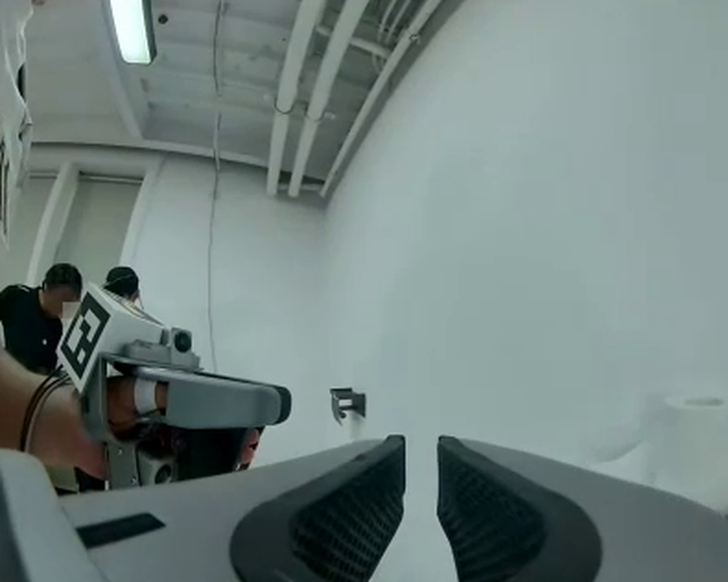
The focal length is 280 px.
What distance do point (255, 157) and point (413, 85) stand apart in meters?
1.645

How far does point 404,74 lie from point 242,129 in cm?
154.5

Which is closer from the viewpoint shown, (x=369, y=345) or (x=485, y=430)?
(x=485, y=430)

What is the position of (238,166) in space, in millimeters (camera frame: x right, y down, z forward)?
(-1183, -1139, 2424)

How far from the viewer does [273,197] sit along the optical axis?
2.468 m

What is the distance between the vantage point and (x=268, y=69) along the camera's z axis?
1.565 m

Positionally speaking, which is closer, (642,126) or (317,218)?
(642,126)

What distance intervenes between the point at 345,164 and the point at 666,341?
7.131ft

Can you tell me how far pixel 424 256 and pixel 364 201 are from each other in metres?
0.801

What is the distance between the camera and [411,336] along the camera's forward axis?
81.1cm

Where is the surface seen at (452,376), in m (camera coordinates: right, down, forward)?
(0.202, 0.201, 0.604)

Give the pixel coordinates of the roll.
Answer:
[704,450]

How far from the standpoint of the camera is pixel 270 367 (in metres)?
2.118

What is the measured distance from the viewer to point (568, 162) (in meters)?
0.367

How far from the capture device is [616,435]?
0.241 meters

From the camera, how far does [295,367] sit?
2172mm

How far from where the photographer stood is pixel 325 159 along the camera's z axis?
2.381m

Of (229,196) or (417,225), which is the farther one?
(229,196)
